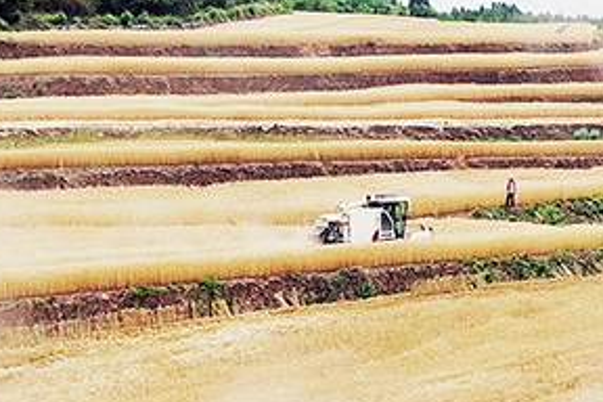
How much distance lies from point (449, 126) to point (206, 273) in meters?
21.4

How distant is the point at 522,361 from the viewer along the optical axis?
93.2 feet

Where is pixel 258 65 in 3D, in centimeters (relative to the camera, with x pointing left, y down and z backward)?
(217, -686, -6226)

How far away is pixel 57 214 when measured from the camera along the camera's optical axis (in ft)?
119

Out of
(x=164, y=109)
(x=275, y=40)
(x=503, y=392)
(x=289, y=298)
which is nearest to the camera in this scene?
(x=503, y=392)

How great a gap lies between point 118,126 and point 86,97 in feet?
31.3

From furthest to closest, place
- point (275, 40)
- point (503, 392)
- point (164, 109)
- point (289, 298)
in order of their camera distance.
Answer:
1. point (275, 40)
2. point (164, 109)
3. point (289, 298)
4. point (503, 392)

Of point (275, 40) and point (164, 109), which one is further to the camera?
point (275, 40)

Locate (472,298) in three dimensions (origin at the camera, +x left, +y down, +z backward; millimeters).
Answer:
(-4636, 2643, -33234)

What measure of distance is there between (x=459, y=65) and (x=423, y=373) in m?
39.4

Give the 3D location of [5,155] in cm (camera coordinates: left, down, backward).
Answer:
(978, -149, -4077)

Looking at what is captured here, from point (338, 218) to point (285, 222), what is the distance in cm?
340

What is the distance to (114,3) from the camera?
239 ft

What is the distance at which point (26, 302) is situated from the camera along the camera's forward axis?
95.5ft

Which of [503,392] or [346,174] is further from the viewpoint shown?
[346,174]

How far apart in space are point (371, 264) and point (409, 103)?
81.2ft

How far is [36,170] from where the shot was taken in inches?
1601

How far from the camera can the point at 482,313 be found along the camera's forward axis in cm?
3211

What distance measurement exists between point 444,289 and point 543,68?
118ft

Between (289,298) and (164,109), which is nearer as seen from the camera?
(289,298)

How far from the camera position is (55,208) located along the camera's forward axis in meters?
37.2

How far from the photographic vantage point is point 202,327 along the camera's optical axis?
30.0 meters

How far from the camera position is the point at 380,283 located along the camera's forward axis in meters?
33.6
